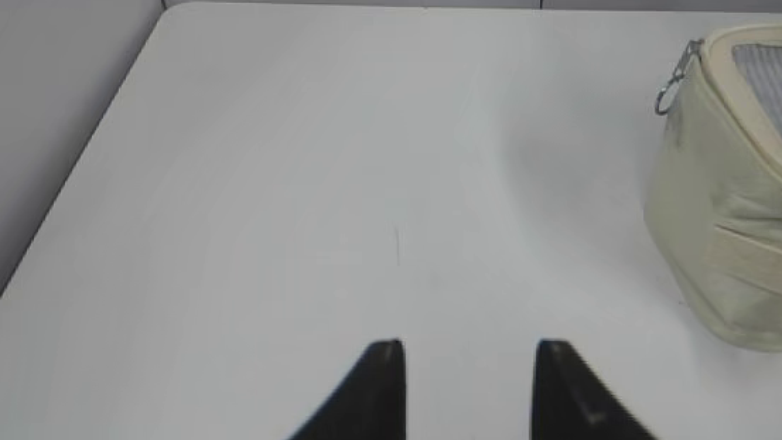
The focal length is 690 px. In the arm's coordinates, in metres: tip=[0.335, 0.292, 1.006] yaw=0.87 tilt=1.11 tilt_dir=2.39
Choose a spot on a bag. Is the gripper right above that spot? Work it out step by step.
Bag: at (778, 207)
Where the gripper would land: below the picture
Gap right in the picture ≈ 0.143 m
Gap up in the picture ≈ 0.142 m
Picture right, in the arm's axes = (cos(yaw), sin(yaw)) = (cos(0.87), sin(0.87)) = (0.645, 0.764)
Picture up, in the arm's axes = (-sin(yaw), cos(yaw)) = (-0.764, 0.645)
Move = gap right × picture right + gap up × picture up = 0.143 × (0.645, 0.764) + 0.142 × (-0.764, 0.645) = (-0.016, 0.201) m
New position = tip + move = (0.335, 0.292) + (-0.016, 0.201) = (0.319, 0.493) m
Length of the move = √((-0.016)² + 0.201²) = 0.202 m
Lined up (within 0.02 m)? 0.202 ≥ 0.02, so no
